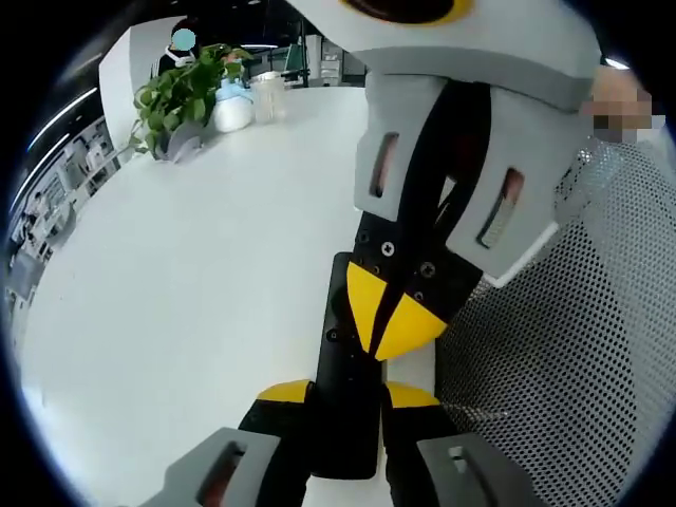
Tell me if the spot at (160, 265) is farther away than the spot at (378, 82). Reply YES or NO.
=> YES
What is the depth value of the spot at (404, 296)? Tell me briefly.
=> Around 0.096 m.
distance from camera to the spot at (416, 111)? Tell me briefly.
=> It's 0.062 m away.
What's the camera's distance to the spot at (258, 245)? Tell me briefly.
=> It's 0.181 m away.
